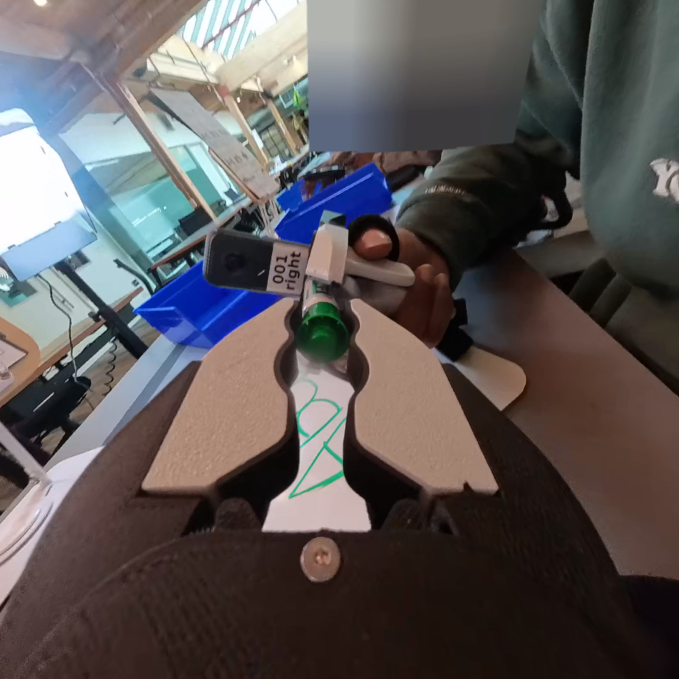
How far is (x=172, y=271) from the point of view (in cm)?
466.6

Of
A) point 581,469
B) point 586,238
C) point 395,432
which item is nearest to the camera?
point 395,432

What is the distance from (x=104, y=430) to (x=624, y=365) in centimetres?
64.7

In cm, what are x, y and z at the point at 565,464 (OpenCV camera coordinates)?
(11.7, 6.4, 18.4)

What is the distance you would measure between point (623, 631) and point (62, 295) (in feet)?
20.500

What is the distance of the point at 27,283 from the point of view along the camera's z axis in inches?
170.69

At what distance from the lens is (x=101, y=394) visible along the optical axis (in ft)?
9.562

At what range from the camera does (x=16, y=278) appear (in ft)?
2.190

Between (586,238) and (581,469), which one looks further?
(586,238)

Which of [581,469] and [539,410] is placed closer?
[581,469]

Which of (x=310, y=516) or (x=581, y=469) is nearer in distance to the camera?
(x=581, y=469)

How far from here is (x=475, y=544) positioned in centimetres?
5.8

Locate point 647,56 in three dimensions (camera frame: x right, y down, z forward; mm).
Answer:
(167, -155, 187)

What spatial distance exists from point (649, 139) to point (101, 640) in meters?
0.287

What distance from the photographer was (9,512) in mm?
462

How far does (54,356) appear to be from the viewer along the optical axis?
1604mm

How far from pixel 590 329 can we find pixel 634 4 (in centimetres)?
18.5

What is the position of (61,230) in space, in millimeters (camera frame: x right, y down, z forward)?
(-636, -251, 728)

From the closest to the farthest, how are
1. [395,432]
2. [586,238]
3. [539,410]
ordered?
[395,432], [539,410], [586,238]

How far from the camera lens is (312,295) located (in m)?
0.137

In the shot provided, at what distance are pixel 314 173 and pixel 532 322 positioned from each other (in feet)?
3.091

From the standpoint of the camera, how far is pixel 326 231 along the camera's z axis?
0.538 feet

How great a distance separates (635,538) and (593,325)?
14.1 cm
